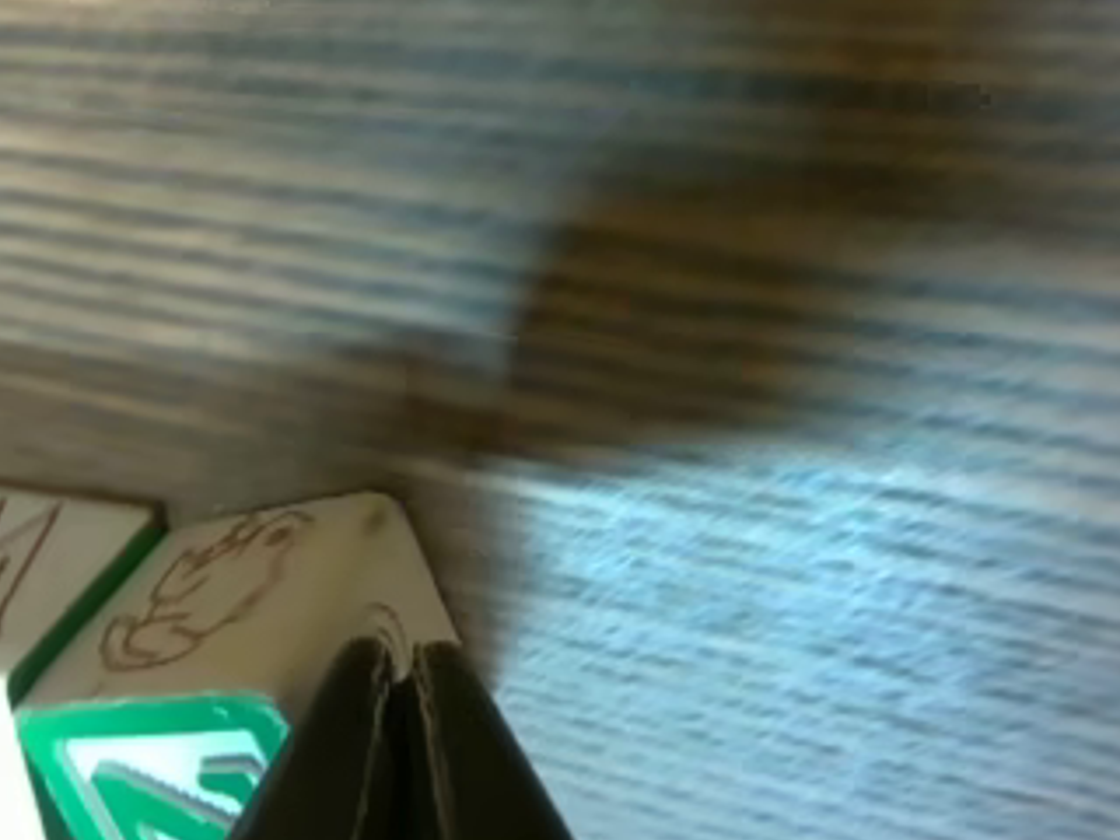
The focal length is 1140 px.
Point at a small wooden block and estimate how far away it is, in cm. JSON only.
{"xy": [162, 708], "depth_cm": 9.9}
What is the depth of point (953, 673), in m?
0.10
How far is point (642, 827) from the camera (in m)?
0.12
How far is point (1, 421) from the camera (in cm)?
13.2
